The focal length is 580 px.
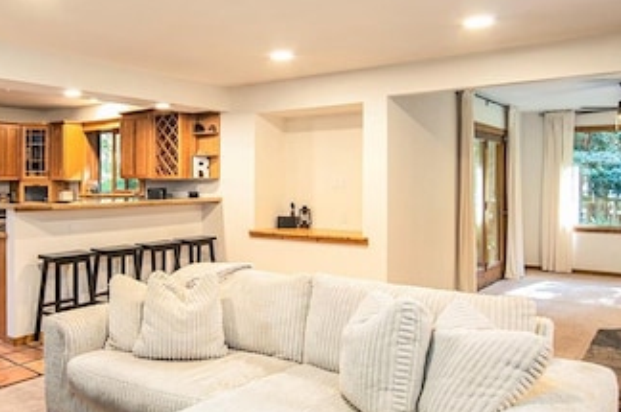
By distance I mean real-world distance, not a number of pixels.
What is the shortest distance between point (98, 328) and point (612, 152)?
799 cm

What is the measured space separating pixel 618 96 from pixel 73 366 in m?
7.23

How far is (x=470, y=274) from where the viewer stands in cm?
671

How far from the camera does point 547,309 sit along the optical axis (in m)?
6.73

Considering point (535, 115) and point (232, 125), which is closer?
point (232, 125)

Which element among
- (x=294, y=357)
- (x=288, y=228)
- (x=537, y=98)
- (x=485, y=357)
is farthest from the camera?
(x=537, y=98)

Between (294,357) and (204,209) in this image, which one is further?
(204,209)

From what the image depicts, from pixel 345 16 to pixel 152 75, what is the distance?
2.45 m

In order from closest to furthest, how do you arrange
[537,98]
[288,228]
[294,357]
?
[294,357] → [288,228] → [537,98]

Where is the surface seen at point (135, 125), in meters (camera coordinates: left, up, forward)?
(2.15, 0.98, 6.78)

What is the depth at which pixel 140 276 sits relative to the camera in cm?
569

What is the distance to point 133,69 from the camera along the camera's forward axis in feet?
16.8

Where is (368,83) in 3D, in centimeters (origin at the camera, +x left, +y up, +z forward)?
(-50, 113, 544)

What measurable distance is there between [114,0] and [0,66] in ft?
4.91

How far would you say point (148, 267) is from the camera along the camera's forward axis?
584 cm

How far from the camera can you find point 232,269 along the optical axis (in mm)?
3415

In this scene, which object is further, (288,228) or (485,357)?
(288,228)

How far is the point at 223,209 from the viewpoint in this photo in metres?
6.43

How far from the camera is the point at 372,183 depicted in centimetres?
545

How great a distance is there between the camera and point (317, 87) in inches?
226

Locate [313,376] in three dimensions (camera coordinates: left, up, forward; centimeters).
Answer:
(0, -79, 274)

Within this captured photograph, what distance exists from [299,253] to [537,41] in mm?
2840

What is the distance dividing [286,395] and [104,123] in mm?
6005
